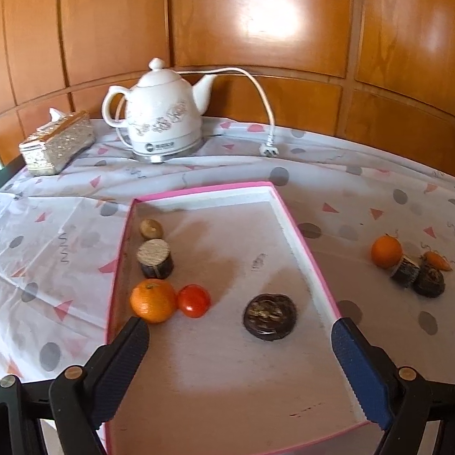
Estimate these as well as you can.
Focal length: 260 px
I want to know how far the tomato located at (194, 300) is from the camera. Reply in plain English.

The distance from the camera to the tomato located at (194, 300) comes out to 21.3 centimetres.

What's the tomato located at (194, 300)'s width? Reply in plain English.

For the tomato located at (194, 300), the width is 2.8 centimetres.

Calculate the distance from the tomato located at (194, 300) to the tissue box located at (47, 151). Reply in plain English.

The distance of the tomato located at (194, 300) from the tissue box located at (47, 151) is about 50.0 centimetres.

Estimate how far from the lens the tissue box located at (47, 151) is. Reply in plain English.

The range from the camera to the tissue box located at (47, 151) is 41.6 centimetres.

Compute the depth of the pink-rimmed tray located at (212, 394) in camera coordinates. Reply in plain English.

The distance from the camera to the pink-rimmed tray located at (212, 394) is 17.6 centimetres.

